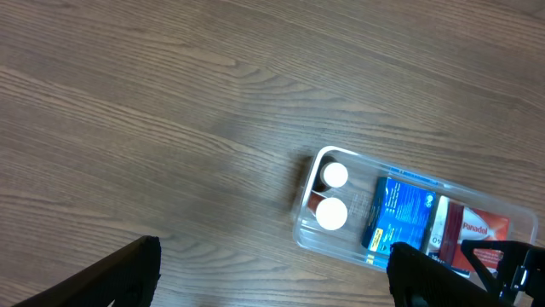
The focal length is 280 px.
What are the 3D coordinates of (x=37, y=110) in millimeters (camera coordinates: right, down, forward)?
(-346, -64, 399)

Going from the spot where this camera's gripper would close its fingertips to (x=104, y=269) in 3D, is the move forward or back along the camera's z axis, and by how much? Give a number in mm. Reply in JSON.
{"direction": "back", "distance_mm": 28}

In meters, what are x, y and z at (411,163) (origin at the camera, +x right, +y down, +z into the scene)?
(0.228, 0.014, 0.458)

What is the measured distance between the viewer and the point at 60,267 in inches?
15.52

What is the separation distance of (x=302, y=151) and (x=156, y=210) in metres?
0.239

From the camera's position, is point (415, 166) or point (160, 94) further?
point (415, 166)

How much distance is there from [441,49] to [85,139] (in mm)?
591

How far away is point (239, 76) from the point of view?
1.418ft

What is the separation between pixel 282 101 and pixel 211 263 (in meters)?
0.273

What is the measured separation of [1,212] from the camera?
0.389 m

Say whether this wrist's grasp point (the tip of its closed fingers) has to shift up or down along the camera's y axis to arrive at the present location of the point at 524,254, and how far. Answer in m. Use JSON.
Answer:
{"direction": "down", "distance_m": 0.063}

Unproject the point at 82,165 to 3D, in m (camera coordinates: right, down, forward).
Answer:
(-0.282, 0.017, 0.403)

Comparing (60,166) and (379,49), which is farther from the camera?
(379,49)

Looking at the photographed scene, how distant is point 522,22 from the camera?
0.489m

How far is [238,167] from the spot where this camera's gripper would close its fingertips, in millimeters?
336

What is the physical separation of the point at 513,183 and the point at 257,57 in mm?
489

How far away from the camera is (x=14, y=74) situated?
1.306 feet

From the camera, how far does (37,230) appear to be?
1.289 feet

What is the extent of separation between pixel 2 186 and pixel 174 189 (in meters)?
0.238

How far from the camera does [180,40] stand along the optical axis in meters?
0.425

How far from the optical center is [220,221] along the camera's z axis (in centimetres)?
42.1

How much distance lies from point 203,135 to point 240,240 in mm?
171

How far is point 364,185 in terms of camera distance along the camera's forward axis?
17.59 inches

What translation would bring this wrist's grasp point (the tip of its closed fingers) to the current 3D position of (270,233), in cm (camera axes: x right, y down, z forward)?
(-0.5, 8.8, 33.3)
